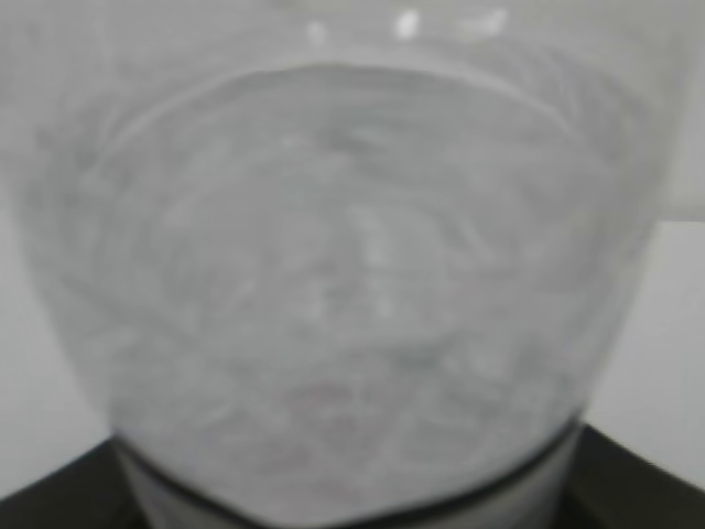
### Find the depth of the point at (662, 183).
It's about 365 millimeters away.

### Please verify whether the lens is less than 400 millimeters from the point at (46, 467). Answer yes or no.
Yes.

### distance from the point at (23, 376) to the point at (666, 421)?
301 millimeters

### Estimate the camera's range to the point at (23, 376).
The depth is 274 millimeters.

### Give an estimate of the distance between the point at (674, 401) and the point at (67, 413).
It comes to 273 millimeters.

